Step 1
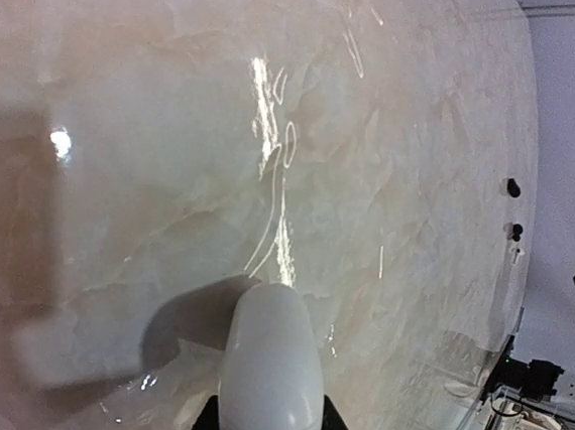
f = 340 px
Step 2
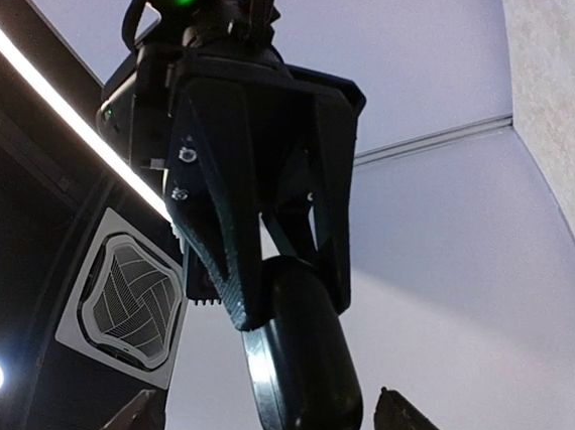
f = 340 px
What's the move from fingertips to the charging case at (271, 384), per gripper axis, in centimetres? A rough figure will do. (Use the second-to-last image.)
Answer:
0 cm right / 3 cm up / 1 cm back
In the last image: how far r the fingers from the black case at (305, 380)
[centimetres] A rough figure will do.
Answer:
2 cm
